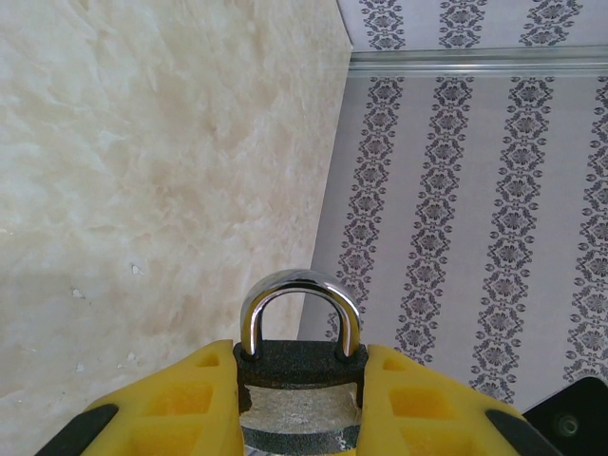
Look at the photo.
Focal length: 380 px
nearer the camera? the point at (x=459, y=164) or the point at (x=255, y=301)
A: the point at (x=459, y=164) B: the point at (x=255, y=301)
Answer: B
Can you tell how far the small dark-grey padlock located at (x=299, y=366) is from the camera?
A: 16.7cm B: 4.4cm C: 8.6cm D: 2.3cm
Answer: C
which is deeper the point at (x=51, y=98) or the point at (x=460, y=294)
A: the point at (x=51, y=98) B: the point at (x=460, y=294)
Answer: B
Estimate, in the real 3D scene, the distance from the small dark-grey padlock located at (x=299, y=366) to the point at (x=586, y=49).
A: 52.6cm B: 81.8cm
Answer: B
